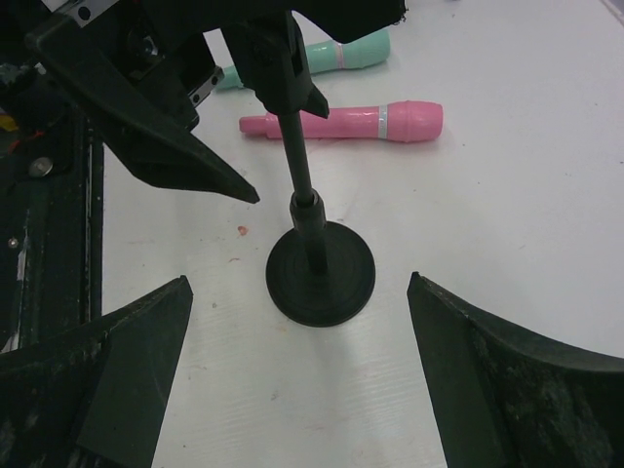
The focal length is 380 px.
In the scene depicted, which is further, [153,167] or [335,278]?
[335,278]

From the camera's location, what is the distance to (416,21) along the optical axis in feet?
1.774

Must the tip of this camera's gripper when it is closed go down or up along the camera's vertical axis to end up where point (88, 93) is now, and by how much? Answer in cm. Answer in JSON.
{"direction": "up", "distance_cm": 8.6}

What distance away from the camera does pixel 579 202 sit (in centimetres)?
40.4

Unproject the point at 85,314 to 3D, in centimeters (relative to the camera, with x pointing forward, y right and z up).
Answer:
(39.5, -23.9, -8.2)

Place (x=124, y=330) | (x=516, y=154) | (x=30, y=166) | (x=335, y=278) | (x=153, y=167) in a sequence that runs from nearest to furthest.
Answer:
(x=124, y=330) → (x=153, y=167) → (x=335, y=278) → (x=516, y=154) → (x=30, y=166)

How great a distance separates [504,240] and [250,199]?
29.1 cm

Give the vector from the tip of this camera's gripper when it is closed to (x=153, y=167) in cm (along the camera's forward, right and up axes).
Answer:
(8.3, -9.2, 6.2)

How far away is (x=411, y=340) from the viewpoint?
0.357m

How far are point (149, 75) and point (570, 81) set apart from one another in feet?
1.638

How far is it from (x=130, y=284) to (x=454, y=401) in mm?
381

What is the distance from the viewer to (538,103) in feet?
1.520

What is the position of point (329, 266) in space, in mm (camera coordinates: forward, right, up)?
(382, 14, -30)

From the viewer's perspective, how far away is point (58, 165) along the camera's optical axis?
471 millimetres

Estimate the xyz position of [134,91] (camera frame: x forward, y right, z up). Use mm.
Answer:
(189, -90, 72)

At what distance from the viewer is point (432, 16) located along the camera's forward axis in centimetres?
54.3

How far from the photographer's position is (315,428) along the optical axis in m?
0.332

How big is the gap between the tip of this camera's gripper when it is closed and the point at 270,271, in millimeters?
242

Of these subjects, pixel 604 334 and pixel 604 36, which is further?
pixel 604 36

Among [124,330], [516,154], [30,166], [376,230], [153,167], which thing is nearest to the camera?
[124,330]

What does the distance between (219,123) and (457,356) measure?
45.5 centimetres

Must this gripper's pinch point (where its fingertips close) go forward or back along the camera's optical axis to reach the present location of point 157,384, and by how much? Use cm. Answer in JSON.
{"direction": "back", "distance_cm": 3.2}

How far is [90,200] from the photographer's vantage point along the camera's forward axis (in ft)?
1.498

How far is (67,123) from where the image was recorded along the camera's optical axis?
49.7 centimetres

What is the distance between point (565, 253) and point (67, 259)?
0.527 metres

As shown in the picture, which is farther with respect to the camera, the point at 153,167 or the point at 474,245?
the point at 474,245

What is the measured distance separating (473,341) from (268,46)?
0.410ft
